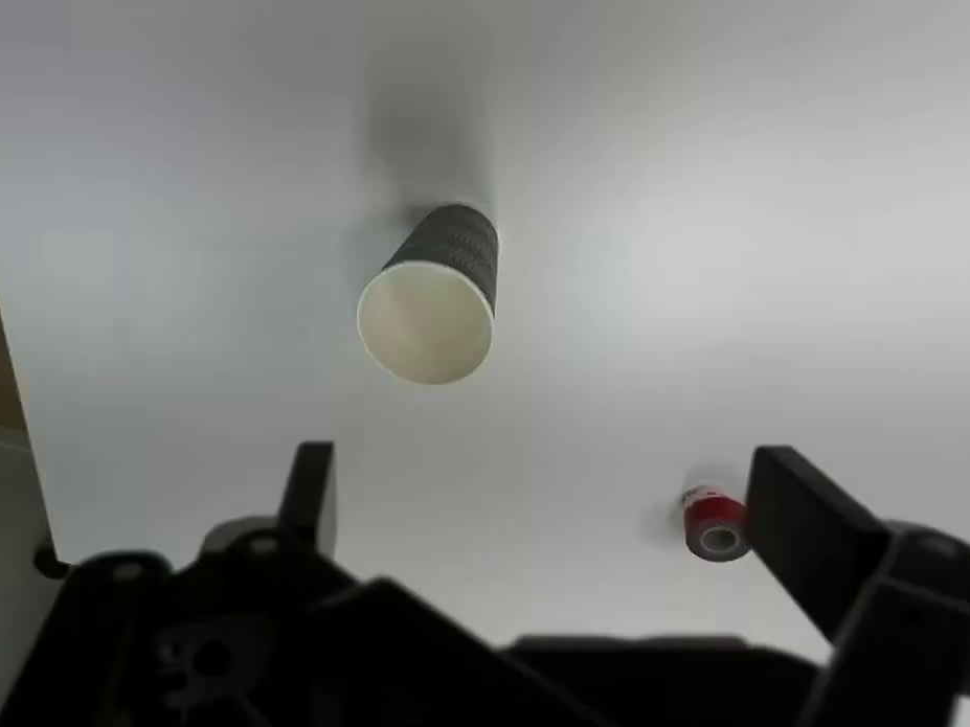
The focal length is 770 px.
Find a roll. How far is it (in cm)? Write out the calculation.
Location: (713, 524)
Edge pixels: (709, 484), (719, 561)
Span in the image = √((719 - 709)² + (561 - 484)²) = 78 px
Actual span ≈ 6.6 cm
Distance = focal length · actual span / span in the image = 770 · 6.6 / 78 = 65.2 cm
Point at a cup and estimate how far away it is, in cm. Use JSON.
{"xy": [440, 297], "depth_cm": 55.8}
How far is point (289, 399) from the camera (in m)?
0.705
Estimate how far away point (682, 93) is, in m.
0.490
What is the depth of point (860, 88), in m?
0.468
